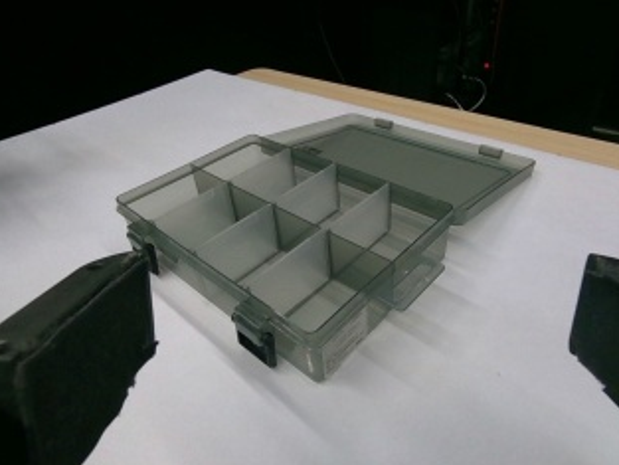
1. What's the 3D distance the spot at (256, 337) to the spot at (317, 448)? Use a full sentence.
The distance separating the spot at (256, 337) and the spot at (317, 448) is roughly 2.3 in.
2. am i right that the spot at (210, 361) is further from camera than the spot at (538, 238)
No
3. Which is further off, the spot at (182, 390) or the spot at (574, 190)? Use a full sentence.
Of the spot at (182, 390) and the spot at (574, 190), the one farther from the camera is the spot at (574, 190).
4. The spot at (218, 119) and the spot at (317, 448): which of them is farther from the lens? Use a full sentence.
Comparing the spot at (218, 119) with the spot at (317, 448), the object at greater depth is the spot at (218, 119).
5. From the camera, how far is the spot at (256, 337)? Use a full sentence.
The distance between the lens and the spot at (256, 337) is 8.5 in.
